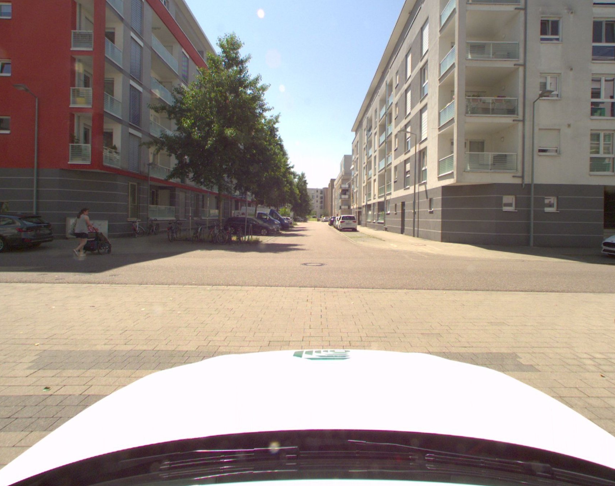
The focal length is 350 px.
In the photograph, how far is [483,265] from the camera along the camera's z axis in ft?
34.9

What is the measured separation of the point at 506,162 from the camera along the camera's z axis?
18.0 metres

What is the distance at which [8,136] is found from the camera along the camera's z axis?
1761 cm

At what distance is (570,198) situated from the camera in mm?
17095

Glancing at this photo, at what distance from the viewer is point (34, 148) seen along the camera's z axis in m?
17.5

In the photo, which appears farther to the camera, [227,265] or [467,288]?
[227,265]

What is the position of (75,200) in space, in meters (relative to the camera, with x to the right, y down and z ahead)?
(-11.94, -2.20, 18.31)

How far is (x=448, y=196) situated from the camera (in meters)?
19.0

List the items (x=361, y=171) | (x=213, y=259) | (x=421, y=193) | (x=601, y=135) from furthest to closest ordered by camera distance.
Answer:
(x=361, y=171), (x=421, y=193), (x=601, y=135), (x=213, y=259)

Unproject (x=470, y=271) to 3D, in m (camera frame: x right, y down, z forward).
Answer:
(4.46, 0.74, 9.52)

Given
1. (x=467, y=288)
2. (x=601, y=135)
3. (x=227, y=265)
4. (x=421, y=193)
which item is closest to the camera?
(x=467, y=288)

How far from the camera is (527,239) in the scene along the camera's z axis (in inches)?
681

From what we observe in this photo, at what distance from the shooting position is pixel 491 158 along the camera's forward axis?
64.7 feet

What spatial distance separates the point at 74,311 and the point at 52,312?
0.29m

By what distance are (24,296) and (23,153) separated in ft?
50.6

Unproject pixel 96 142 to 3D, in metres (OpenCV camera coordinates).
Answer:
(-10.54, -4.98, 17.51)

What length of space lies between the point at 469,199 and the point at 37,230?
19641 millimetres

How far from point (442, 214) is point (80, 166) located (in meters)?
19.1

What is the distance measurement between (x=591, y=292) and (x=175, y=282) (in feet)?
28.5

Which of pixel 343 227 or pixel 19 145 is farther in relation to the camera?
pixel 343 227

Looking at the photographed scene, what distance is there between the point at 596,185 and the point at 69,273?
72.9 ft

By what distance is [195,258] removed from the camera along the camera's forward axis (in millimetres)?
12168

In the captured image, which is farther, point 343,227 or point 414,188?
point 343,227
